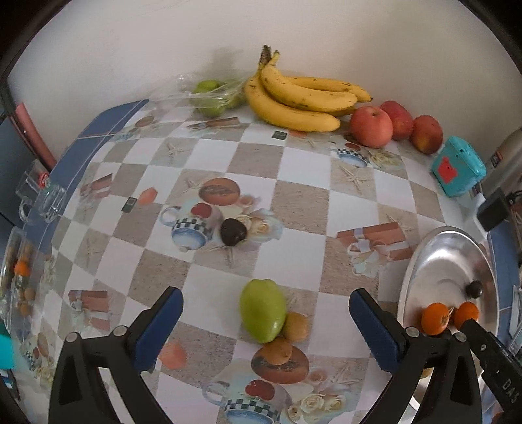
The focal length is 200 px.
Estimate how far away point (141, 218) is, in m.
0.22
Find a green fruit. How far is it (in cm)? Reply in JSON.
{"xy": [261, 302], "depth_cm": 14.6}
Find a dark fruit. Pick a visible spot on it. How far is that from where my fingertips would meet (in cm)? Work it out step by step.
Where the fingertips would meet: at (263, 281), depth ≈ 13.1 cm
Dark fruit: at (232, 233), depth ≈ 19.3 cm
Forward = object depth - fingertip depth = 19.3 - 13.1 = 6.2 cm
Right of the fingertips ≈ -3.0 cm
Down from the fingertips ≈ -3.1 cm
Distance = sqrt(forward^2 + right^2 + down^2) = sqrt(6.2^2 + (-3.0)^2 + (-3.1)^2) = 7.6 cm
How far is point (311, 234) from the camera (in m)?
0.21
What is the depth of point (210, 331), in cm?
16.6
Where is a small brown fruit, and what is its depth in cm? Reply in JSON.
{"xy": [276, 352], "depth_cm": 14.0}
